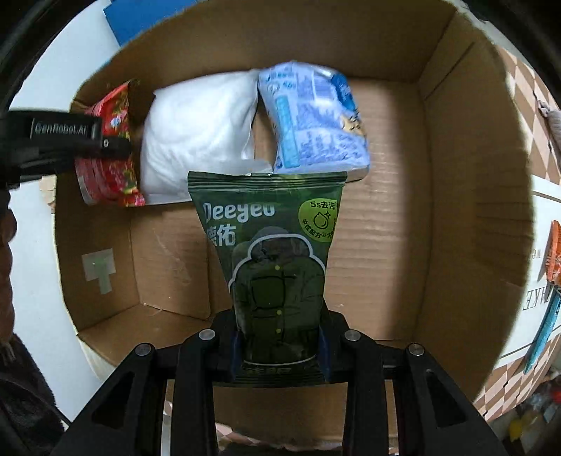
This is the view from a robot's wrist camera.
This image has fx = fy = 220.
- What's the depth to the spot at pixel [278, 80] (cm)? Format: JSON
- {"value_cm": 12.3}
- Any idea how far the spot at pixel [296, 223] is from the spot at pixel [313, 392] (cm)? Format: JSON
- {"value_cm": 11.6}
- Give the 3D distance separating the spot at pixel [278, 80] and the spot at pixel [97, 262]. Measure in cm. Format: JSON
- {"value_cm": 24.8}
- Measured from the camera, is the spot at pixel [391, 164] farther than the spot at pixel [97, 262]? Format: JSON
- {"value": false}
- From the camera's point of view, which is nearer: the spot at pixel [310, 346] or the spot at pixel [313, 392]? Format: JSON
- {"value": "spot at pixel [310, 346]"}
